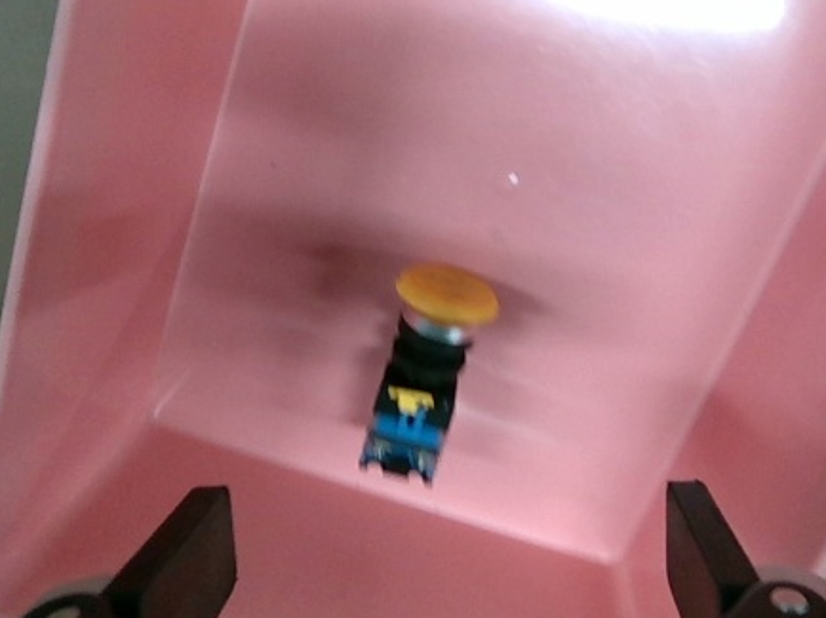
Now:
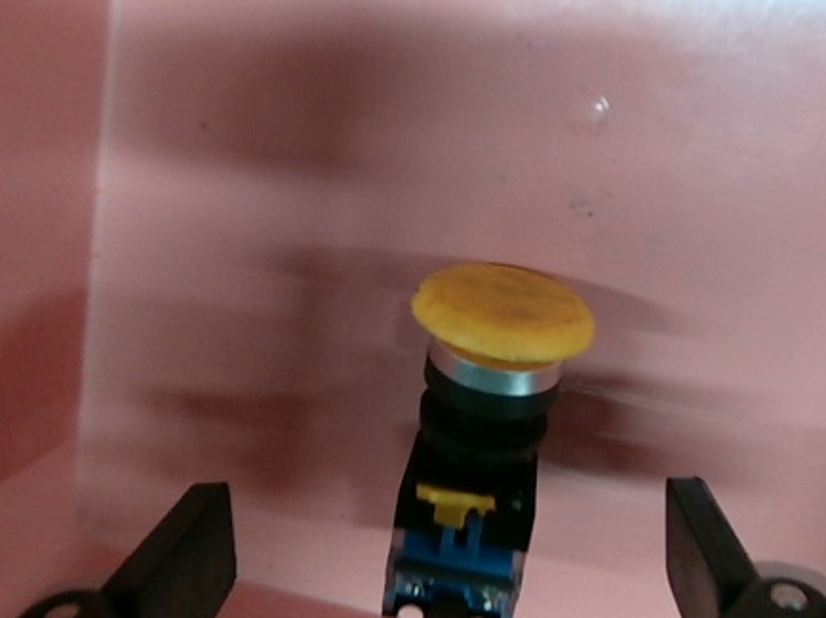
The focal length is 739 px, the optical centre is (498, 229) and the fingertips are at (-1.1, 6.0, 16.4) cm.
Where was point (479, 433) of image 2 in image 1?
[425, 361]
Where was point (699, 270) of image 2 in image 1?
[560, 278]
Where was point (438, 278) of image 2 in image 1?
[412, 270]
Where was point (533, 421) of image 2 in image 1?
[457, 358]
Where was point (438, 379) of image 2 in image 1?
[406, 329]
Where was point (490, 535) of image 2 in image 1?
[428, 419]
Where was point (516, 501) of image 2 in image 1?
[445, 402]
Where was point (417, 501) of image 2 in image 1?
[388, 396]
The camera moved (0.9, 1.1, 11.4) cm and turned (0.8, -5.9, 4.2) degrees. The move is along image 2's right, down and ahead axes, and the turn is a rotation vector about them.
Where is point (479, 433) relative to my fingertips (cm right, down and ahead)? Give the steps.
Same point in image 1: (425, 361)
Lens distortion: small
With the camera's turn undone = (425, 361) rotated by (-0.8, 5.9, -4.2) degrees = (511, 373)
Shift in y = 373 − 433 = -60 px
Pixels from centre = 373 − 229 = 144 px
Depth = (focal length × move down − pixels from centre × move ahead) / shift = (739 × 1.1 − 144 × 11.4) / (-60) = (812.9 − 1641.6) / (-60) = -828.7 / (-60) = 13.8 cm
Right of the camera = (x − centre x) × depth / focal length = (479 − 498) × 13.8 / 739 = -0.4 cm
Down from the camera = (y − centre y) × depth / focal length = (433 − 229) × 13.8 / 739 = 3.8 cm
Offset = (right, down, depth) − fingertips = (-0.4, 3.8, 13.8) − (-1.1, 6.0, 16.4) = (0.7, -2.2, -2.6) cm
If I closed now, would that point be between the fingertips? no
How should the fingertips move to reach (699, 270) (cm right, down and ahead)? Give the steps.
Same point in image 1: (560, 278)
Lens distortion: small
With the camera's turn undone = (560, 278) rotated by (-0.8, 5.9, -4.2) degrees = (641, 282)
Shift in x = 641 − 699 = -58 px
Pixels from centre = 641 − 498 = 143 px
Depth = (focal length × move right − pixels from centre × move ahead) / shift = (739 × 0.9 − 143 × 11.4) / (-58) = (665.1 − 1630.2) / (-58) = -965.1 / (-58) = 16.6 cm
Right of the camera = (x − centre x) × depth / focal length = (699 − 498) × 16.6 / 739 = 4.5 cm
Down from the camera = (y − centre y) × depth / focal length = (270 − 229) × 16.6 / 739 = 0.9 cm
Offset = (right, down, depth) − fingertips = (4.5, 0.9, 16.6) − (-1.1, 6.0, 16.4) = (5.6, -5.1, 0.2) cm
If I closed now, would that point be between the fingertips? no
